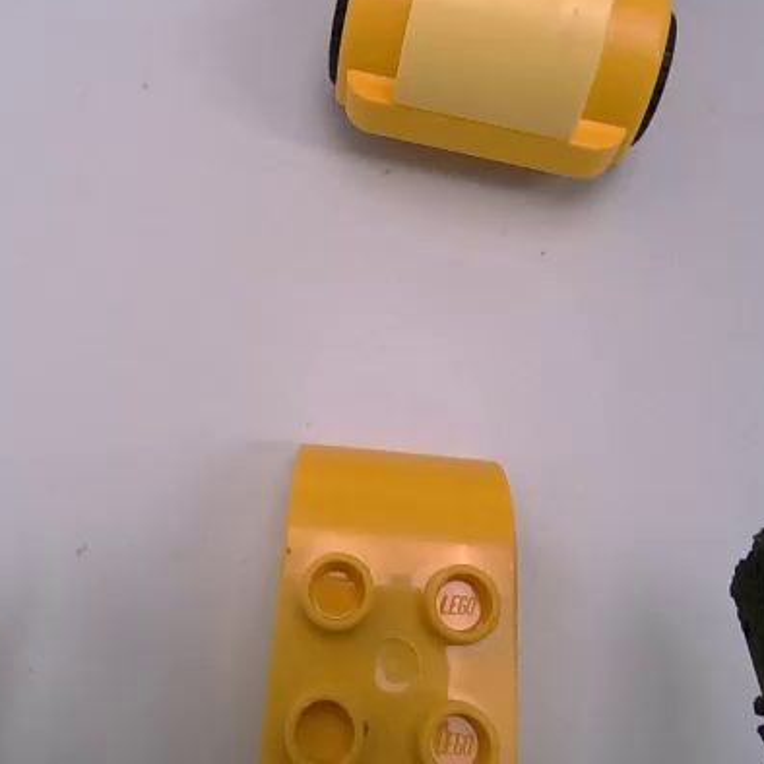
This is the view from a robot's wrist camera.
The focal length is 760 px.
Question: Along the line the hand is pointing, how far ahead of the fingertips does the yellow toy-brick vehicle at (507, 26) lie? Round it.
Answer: 6 centimetres

